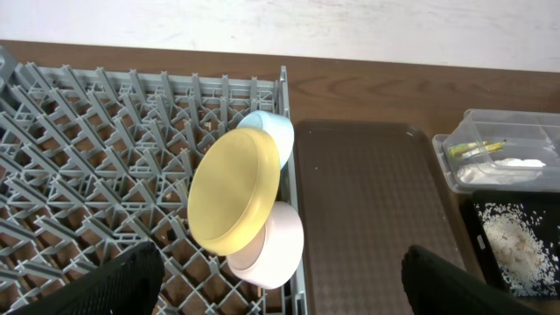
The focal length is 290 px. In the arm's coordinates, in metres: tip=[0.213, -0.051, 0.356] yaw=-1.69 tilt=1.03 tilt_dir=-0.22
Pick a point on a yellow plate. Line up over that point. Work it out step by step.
Yellow plate: at (234, 187)
Going straight down, the gripper lands: below the image
Gap right in the image ~ -0.024 m
Gap up in the image ~ 0.138 m
Image right, in the arm's axes = (cos(yaw), sin(yaw)) = (cos(-1.69), sin(-1.69)) = (-0.119, -0.993)
Image up, in the arm's axes = (-sin(yaw), cos(yaw)) = (0.993, -0.119)
Move = gap right * image right + gap up * image up = -0.024 * (-0.119, -0.993) + 0.138 * (0.993, -0.119) = (0.140, 0.007) m
Goal = tip + move = (0.213, -0.051) + (0.140, 0.007) = (0.353, -0.044) m
Length of the move = sqrt(0.140**2 + 0.007**2) = 0.140 m
Lined up already (within 0.02 m)? 0.140 >= 0.02, so no
